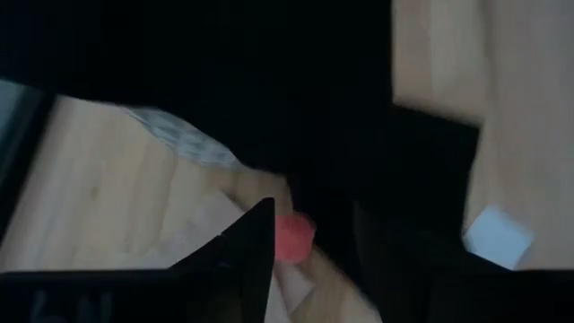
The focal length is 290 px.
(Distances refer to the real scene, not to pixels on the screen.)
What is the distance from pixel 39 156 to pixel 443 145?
1.117 feet

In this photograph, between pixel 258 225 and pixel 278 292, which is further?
pixel 278 292

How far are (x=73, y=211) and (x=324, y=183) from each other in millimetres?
207

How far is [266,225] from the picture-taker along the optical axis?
0.084 m

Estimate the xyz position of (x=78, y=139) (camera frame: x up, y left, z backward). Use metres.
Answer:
(0.022, 0.190, -0.259)

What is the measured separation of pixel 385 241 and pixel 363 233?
1.6 centimetres

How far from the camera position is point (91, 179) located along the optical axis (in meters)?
0.246

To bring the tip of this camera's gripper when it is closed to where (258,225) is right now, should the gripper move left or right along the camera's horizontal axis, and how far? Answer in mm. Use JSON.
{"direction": "left", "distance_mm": 19}

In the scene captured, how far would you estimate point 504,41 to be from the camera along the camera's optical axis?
9.65 inches

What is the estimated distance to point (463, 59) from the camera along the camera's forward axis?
24.3 cm

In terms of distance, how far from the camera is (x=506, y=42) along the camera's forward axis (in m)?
0.245

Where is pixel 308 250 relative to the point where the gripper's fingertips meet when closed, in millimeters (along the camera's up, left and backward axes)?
(-40, -3, -88)

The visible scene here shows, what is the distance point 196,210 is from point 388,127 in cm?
16.2

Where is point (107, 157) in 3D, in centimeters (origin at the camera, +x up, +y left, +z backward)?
(0.6, 15.9, -25.1)

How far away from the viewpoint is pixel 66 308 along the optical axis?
36mm

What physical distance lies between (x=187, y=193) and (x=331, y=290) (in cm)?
13.2

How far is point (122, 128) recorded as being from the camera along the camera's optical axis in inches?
10.16

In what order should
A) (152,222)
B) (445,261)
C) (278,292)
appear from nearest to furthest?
1. (445,261)
2. (278,292)
3. (152,222)

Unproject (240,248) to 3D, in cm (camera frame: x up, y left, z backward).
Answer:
(-2.0, 1.1, -6.7)

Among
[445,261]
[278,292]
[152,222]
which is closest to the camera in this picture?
[445,261]

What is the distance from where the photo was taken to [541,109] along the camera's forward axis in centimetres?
22.5

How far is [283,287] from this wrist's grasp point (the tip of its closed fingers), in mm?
109

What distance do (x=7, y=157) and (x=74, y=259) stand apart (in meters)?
0.111

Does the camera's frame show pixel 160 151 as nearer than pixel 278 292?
No

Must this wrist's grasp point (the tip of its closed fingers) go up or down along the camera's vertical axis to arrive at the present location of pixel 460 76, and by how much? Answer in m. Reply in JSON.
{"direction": "up", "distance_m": 0.092}

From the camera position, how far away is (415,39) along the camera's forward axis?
25.4 centimetres
